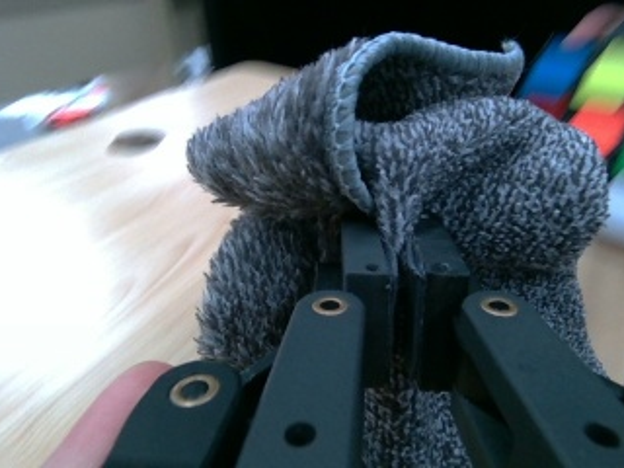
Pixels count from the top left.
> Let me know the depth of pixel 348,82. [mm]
~85 millimetres
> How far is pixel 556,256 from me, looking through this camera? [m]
~0.095 metres
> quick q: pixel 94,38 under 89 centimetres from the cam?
no
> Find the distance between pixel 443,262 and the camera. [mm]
~80 millimetres
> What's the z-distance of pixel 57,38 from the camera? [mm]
~1447 millimetres
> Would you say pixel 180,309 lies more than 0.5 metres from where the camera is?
no
